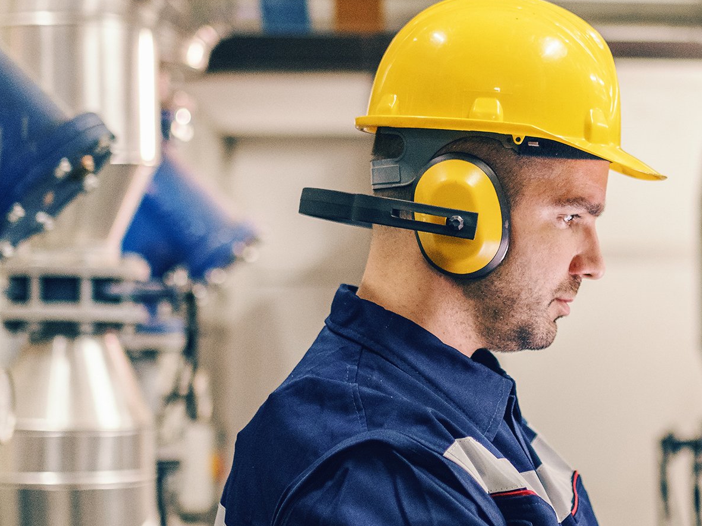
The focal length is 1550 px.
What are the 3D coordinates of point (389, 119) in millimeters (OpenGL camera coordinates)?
(40, 141, -1553)

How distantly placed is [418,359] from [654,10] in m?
3.40

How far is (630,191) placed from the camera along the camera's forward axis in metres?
7.07

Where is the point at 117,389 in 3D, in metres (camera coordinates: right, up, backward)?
(-0.51, -0.28, -3.49)

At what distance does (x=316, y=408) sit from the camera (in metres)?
1.40

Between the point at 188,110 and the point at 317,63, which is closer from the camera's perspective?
the point at 188,110

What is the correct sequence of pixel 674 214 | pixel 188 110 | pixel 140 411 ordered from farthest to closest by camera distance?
pixel 674 214 > pixel 188 110 > pixel 140 411

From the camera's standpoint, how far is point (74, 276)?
3520mm

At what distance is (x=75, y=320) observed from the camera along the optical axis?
3484mm

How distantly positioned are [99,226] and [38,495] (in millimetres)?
641

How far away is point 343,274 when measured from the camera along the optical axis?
24.3ft

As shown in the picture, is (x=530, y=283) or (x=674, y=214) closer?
(x=530, y=283)

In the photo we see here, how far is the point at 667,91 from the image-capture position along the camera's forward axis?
7122mm

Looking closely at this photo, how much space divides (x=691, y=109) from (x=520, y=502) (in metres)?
5.95

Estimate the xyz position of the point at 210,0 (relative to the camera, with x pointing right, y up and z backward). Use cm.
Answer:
(-41, 78, -477)

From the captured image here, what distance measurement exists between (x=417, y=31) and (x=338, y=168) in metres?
5.95

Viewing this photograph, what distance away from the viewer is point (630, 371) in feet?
23.1

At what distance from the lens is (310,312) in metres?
7.45

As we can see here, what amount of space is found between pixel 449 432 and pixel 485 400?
10cm

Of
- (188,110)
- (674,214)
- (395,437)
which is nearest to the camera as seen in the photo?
(395,437)

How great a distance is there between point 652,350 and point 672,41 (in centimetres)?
142

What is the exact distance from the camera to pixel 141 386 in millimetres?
4544

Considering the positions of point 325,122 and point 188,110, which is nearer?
point 188,110
